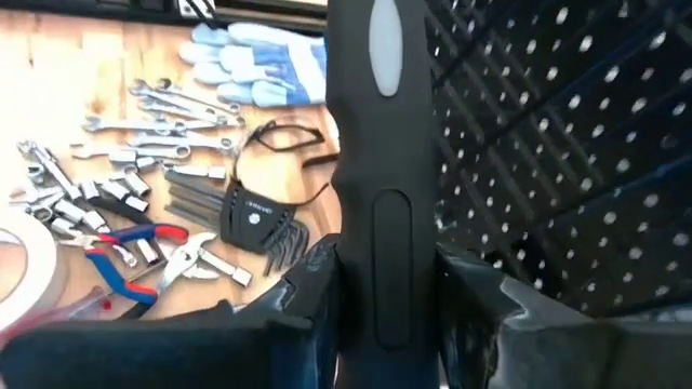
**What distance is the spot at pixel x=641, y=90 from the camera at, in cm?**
20.1cm

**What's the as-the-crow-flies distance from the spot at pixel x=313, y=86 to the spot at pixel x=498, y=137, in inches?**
12.7in

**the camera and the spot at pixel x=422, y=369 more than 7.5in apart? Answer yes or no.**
no

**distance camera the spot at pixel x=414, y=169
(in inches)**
3.4in

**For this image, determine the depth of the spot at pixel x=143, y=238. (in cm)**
35.4cm

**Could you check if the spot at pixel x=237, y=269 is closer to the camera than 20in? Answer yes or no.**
yes

